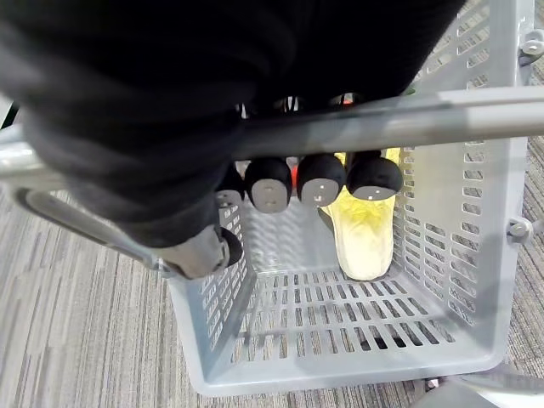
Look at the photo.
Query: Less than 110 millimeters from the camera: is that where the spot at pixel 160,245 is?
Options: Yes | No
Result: Yes
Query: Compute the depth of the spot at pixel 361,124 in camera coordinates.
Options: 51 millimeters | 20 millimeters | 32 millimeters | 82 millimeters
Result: 82 millimeters
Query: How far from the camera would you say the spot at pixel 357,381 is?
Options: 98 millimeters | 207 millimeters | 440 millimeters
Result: 207 millimeters
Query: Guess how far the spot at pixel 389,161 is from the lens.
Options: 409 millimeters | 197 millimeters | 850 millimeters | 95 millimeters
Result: 95 millimeters
